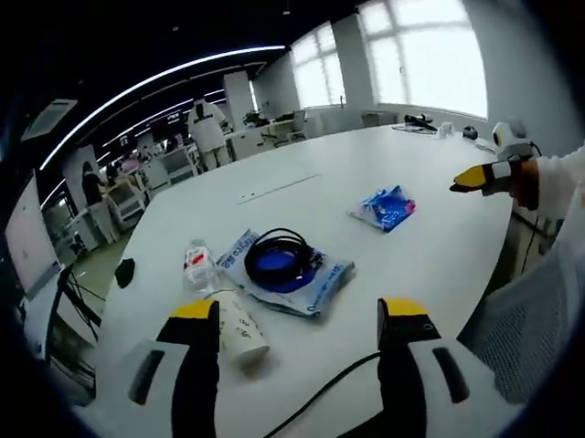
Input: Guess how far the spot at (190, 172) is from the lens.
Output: 232.9 cm
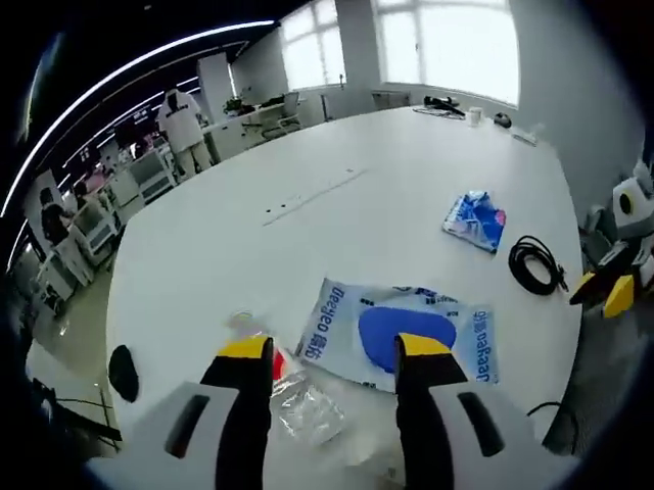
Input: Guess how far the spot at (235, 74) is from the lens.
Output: 442.9 cm
